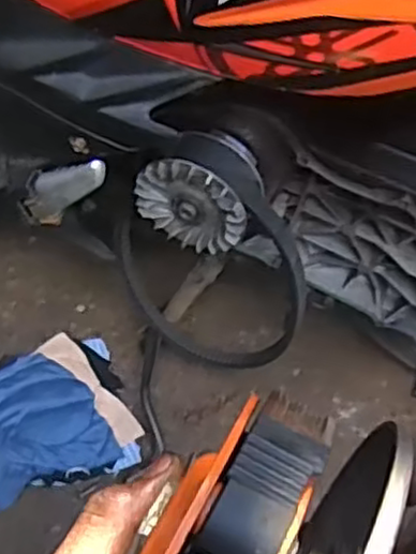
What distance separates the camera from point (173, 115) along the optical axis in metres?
0.687

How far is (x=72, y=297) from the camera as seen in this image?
1.040 meters

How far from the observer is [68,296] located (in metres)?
1.039

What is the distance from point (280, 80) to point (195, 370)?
0.543m

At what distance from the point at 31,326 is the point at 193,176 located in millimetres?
434

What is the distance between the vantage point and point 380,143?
667 mm

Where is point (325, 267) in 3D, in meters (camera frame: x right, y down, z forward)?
(0.120, -0.009, 0.808)

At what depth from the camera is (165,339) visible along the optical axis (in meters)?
0.945

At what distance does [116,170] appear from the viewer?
799 millimetres

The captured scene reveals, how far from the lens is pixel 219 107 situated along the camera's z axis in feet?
2.223

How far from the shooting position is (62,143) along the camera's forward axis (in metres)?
0.614

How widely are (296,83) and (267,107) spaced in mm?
175

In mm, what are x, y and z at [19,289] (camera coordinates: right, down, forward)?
(-270, 18, 1046)

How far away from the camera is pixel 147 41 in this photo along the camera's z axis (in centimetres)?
49.8

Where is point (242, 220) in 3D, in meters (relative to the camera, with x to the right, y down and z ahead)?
(0.030, -0.052, 0.702)
